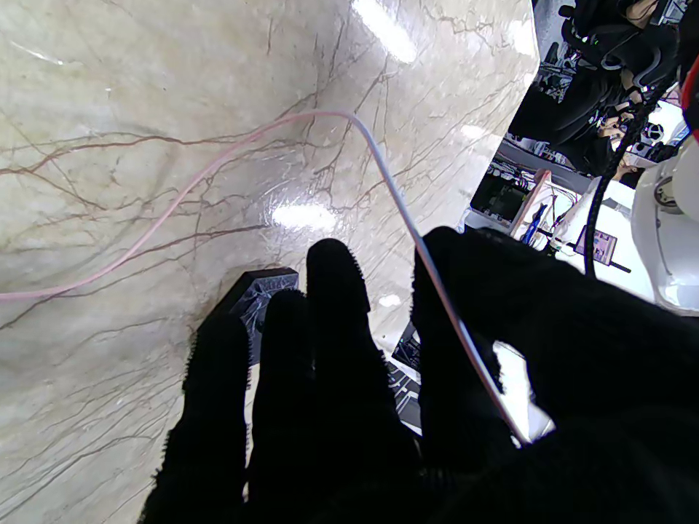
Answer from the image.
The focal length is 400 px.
how far away is pixel (429, 159) from the camera in this shot
Report lengths in millimetres. No need to be exact. Number only.
472
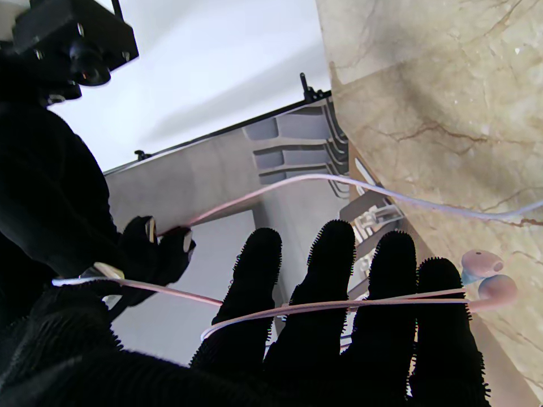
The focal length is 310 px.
how far away is pixel (251, 202) from the camera in this shot
Report lengths in millimetres. No need to be exact. Number only.
818
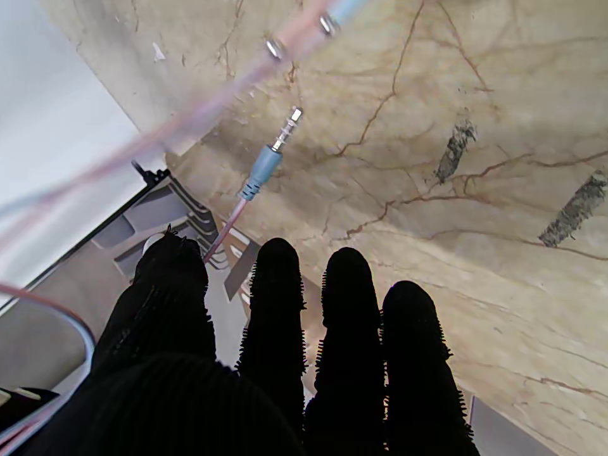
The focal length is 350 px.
how far away is pixel (106, 204) from the camera in this shot
Report lengths in millimetres. No need to be exact. Number only.
1456
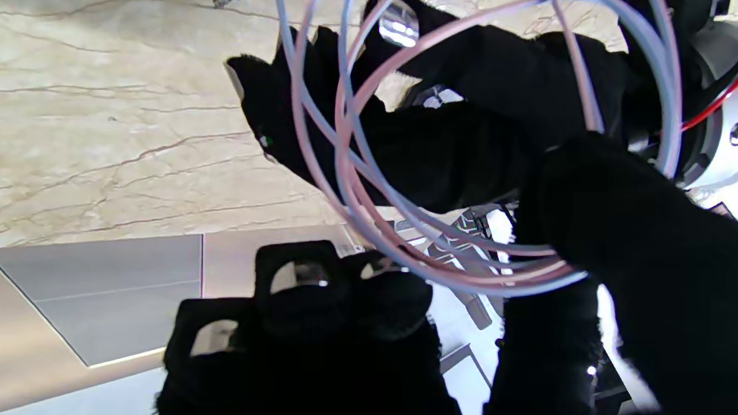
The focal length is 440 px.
how far away is pixel (560, 99) from the camera in this shot
Report lengths in millimetres. No need to be exact. Number only.
157
